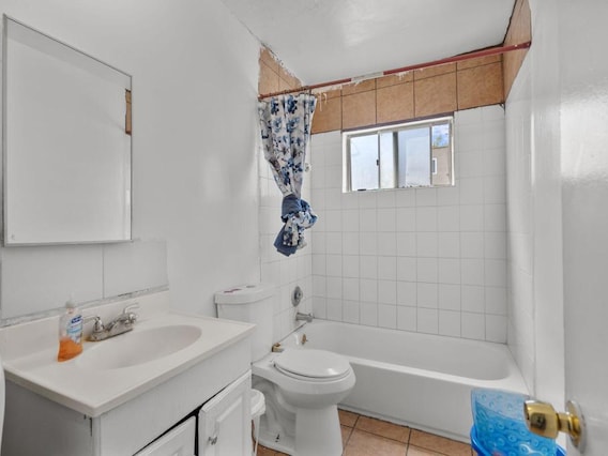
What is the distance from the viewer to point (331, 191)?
9.41 ft

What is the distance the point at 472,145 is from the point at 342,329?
184 cm

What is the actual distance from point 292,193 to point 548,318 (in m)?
1.47

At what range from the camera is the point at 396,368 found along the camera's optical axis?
1984mm

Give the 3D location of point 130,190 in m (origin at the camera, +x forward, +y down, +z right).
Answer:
(1.24, -0.16, -0.73)

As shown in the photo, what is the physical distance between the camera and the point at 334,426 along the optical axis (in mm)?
1687

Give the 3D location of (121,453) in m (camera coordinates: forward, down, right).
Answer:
(0.71, 0.54, -0.44)

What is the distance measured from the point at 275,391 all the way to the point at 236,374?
2.54 feet

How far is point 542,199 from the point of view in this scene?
1.52 metres

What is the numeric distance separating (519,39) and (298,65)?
57.9 inches

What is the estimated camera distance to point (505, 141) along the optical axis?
2292 mm

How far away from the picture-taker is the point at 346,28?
203 centimetres

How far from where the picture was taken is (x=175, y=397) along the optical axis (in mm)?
863

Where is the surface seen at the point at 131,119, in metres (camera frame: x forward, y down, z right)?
(1.25, -0.45, -0.73)

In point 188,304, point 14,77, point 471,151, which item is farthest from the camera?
point 471,151

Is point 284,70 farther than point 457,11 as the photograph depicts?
Yes

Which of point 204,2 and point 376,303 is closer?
point 204,2

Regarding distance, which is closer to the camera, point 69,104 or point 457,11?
point 69,104

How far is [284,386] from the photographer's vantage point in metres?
1.64

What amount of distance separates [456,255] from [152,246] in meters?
2.18

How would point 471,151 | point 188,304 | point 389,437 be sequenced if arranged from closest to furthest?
point 188,304
point 389,437
point 471,151

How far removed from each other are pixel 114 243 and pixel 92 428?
0.70 metres

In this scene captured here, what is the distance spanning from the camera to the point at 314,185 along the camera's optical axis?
295 centimetres
